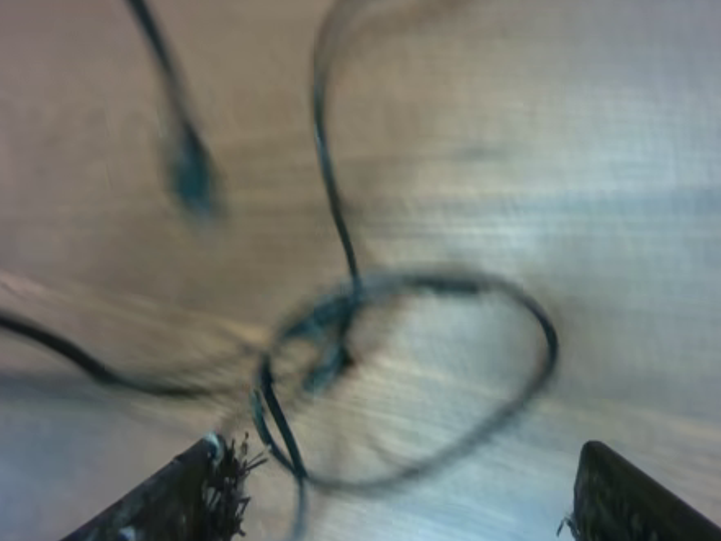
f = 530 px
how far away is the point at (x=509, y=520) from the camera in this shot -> Approximately 27.0 cm
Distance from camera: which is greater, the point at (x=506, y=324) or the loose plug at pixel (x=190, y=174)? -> The loose plug at pixel (x=190, y=174)
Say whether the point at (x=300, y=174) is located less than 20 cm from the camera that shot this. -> No
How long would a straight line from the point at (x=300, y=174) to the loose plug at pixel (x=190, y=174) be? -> Approximately 7.8 cm
